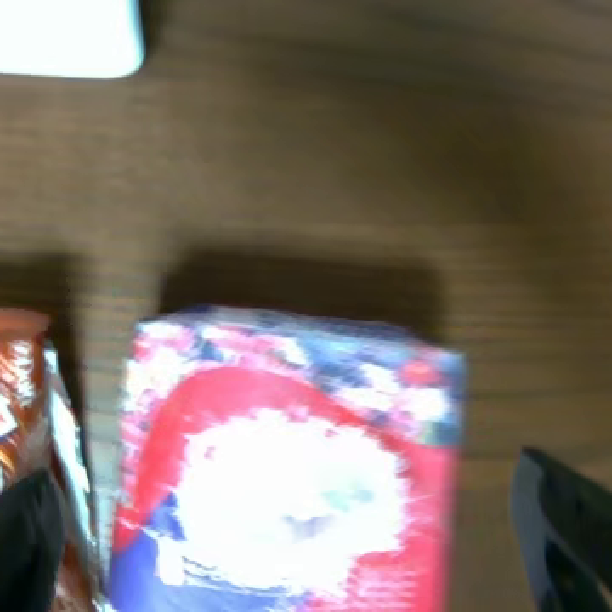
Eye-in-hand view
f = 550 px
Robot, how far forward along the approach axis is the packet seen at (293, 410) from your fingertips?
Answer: around 93 millimetres
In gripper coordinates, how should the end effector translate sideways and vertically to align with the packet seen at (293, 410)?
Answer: right 8 millimetres / down 46 millimetres
